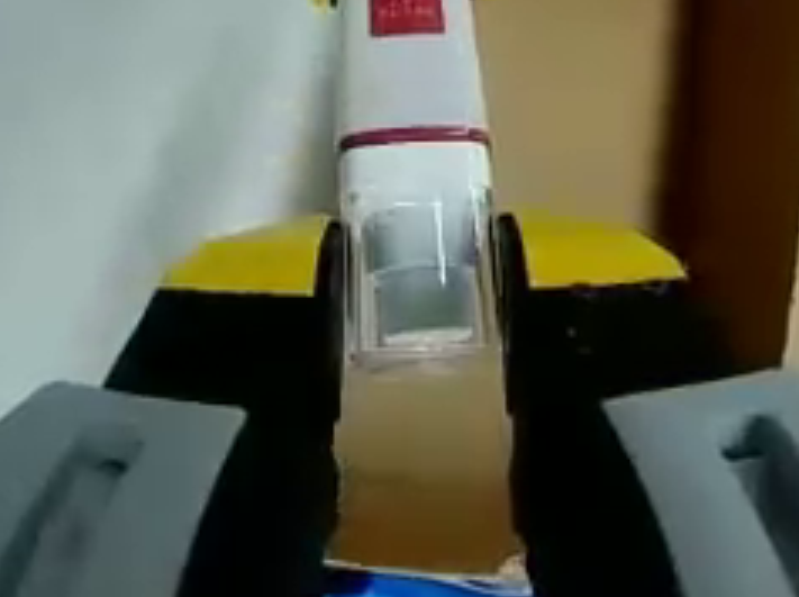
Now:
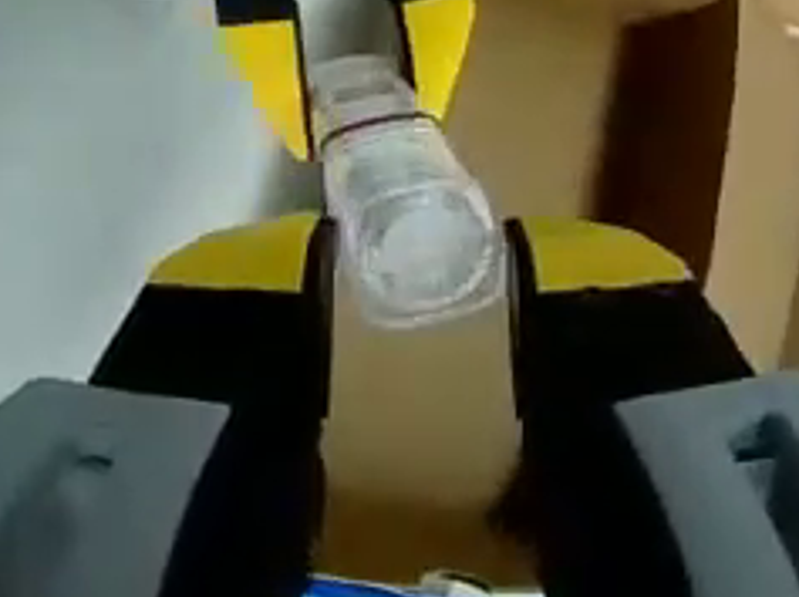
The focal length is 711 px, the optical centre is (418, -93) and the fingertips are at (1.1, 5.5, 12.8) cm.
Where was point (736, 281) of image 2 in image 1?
out of view
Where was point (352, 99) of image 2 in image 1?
out of view
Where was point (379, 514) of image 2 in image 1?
[443, 504]
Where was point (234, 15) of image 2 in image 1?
out of view
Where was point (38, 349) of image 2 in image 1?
[51, 334]
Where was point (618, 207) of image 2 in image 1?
[687, 141]
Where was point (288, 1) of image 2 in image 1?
out of view
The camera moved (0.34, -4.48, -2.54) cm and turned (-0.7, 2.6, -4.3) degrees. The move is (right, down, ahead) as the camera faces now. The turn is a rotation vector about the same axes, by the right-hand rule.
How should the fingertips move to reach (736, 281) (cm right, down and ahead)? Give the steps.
Same point in image 1: out of view, so can't triangulate
Depth ≈ 27.3 cm
Right of the camera ≈ 14.8 cm
Down from the camera ≈ 17.4 cm
From the fingertips = (right, down, depth) - fingertips = (14.8, 17.4, 27.3) - (1.1, 5.5, 12.8) = (13.7, 11.9, 14.5) cm
Would closing now pinch that exact spot? no
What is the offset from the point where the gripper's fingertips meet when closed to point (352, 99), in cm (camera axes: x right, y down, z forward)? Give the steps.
Same point in image 1: out of view, so can't triangulate
Depth ≈ 18.0 cm
Right of the camera = (x - centre x) · depth / focal length = (352 - 418) · 18.0 / 711 = -1.7 cm
Down from the camera = (y - centre y) · depth / focal length = (99 - (-93)) · 18.0 / 711 = 4.9 cm
From the fingertips = (right, down, depth) - fingertips = (-1.7, 4.9, 18.0) - (1.1, 5.5, 12.8) = (-2.8, -0.6, 5.2) cm
Would closing now pinch that exact spot? no
